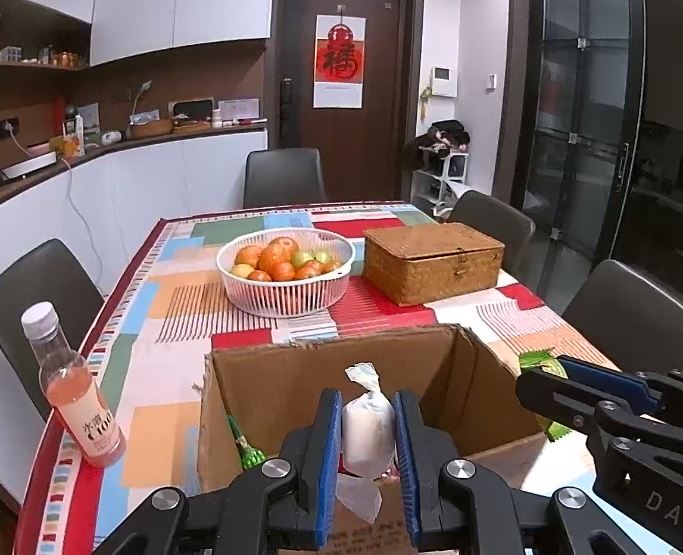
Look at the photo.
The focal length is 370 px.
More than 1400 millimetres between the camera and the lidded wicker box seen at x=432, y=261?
No
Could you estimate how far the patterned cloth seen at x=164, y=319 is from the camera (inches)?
23.4 inches
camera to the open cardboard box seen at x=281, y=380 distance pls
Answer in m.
0.310 metres
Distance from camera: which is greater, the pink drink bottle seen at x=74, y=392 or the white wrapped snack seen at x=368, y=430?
The pink drink bottle
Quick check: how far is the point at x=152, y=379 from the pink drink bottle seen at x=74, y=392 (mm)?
179 millimetres
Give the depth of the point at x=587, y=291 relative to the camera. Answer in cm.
65.6 centimetres
